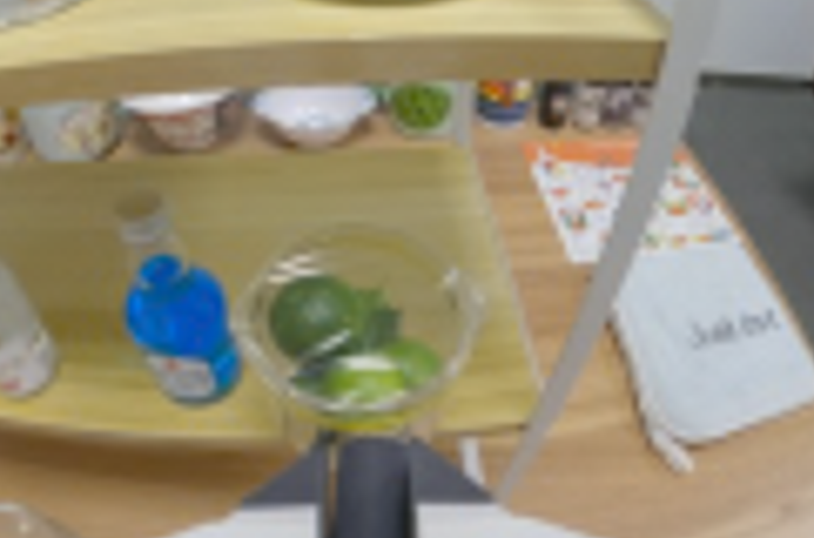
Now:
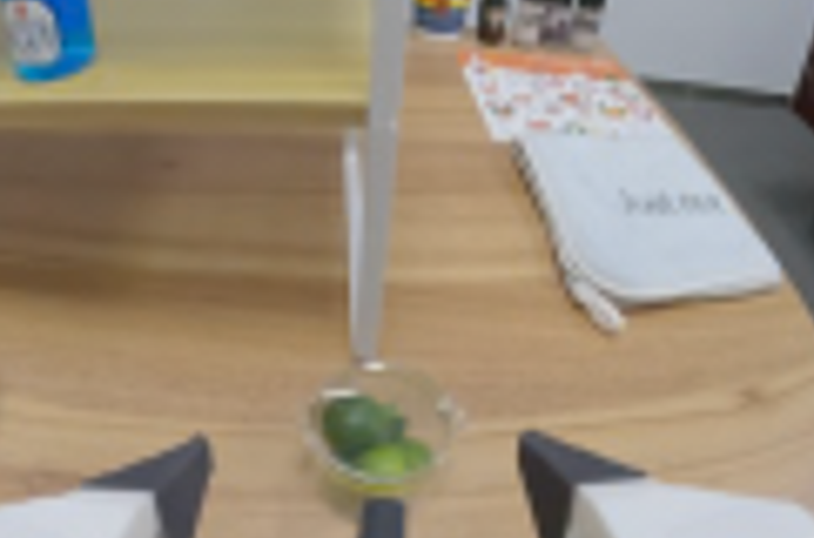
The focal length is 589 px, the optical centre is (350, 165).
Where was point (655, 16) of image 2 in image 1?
hidden
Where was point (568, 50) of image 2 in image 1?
[628, 129]
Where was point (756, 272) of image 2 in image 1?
[804, 392]
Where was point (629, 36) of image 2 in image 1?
hidden
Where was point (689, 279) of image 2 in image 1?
[747, 413]
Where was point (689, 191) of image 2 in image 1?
[750, 311]
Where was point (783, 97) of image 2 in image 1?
[806, 82]
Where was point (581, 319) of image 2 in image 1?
[657, 462]
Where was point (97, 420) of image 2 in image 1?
out of view
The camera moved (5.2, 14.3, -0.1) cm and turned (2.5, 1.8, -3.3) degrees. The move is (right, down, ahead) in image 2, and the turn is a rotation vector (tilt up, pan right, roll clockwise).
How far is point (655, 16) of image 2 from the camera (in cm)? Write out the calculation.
Match in image 1: hidden, so can't triangulate
Depth by eye: about 210.8 cm
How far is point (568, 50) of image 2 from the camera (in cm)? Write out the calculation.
Match in image 1: (628, 129)
Lens distortion: too large to triangulate
Depth by eye: about 68.1 cm
